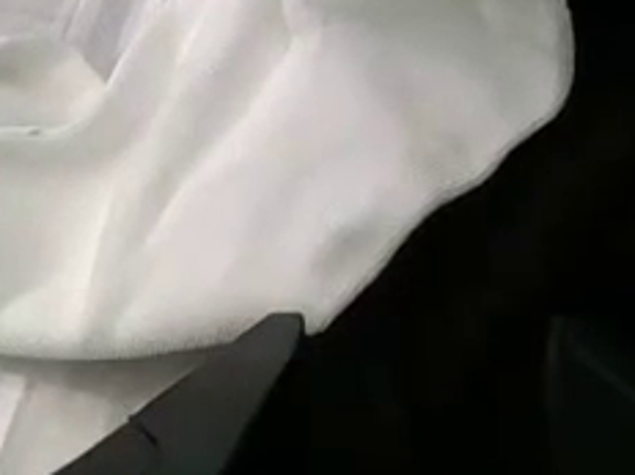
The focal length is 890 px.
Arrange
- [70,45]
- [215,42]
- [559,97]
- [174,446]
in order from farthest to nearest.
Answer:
[70,45], [215,42], [559,97], [174,446]

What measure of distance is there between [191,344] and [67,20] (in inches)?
3.47

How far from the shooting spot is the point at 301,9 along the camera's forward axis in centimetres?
14.2

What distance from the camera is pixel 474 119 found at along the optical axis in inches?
5.05

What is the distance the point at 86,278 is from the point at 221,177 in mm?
35

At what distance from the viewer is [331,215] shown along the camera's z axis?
0.449 ft

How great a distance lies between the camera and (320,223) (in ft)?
0.452

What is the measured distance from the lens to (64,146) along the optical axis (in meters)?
0.171

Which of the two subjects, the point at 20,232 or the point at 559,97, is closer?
the point at 559,97

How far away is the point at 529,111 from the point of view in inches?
5.06

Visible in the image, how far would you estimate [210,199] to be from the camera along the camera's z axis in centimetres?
14.9

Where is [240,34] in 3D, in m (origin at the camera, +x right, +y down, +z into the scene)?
(-0.013, -0.035, 0.153)

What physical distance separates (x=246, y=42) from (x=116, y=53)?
0.052 m

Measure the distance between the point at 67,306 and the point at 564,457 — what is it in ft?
0.319

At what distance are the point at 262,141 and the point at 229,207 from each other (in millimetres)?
12

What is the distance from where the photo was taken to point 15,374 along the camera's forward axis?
0.164m

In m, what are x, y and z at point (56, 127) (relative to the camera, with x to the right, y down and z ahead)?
(-0.051, -0.022, 0.173)

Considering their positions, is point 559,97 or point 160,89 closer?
point 559,97

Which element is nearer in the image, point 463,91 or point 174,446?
point 174,446

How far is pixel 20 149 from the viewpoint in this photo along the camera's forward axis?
170mm

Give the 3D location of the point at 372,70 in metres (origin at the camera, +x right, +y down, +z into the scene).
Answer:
(0.008, -0.025, 0.134)

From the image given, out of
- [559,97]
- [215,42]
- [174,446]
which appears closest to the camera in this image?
[174,446]

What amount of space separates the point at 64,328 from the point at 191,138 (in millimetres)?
41
